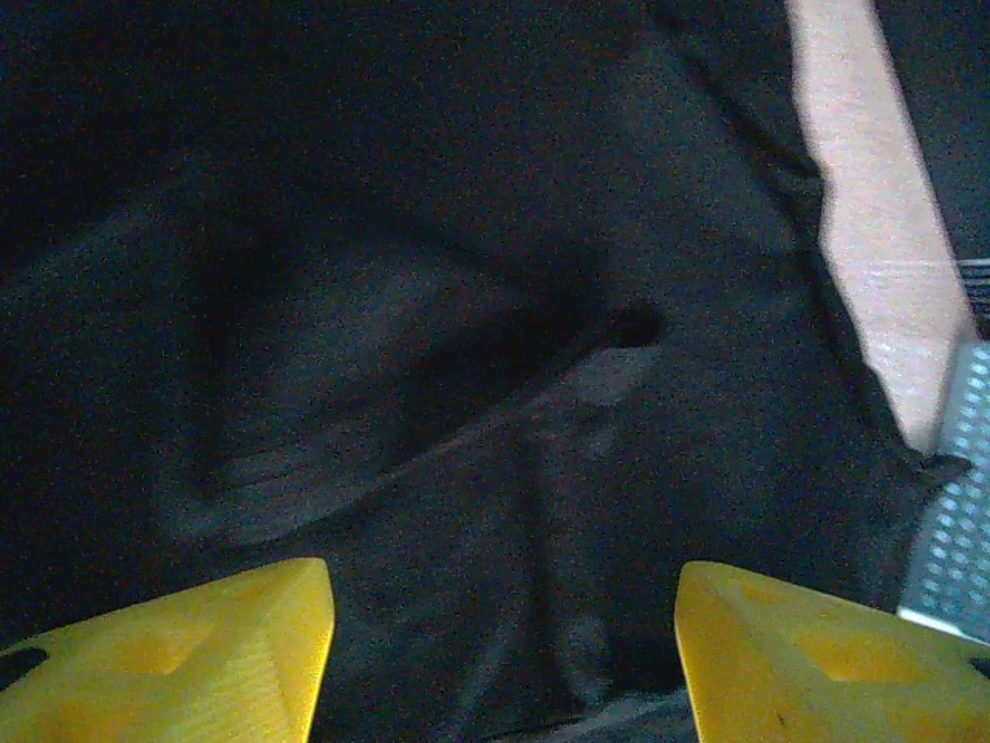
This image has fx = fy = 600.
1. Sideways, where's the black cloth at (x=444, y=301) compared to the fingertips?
Left 1.7cm
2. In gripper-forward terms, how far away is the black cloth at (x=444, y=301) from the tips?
Approximately 9.0cm
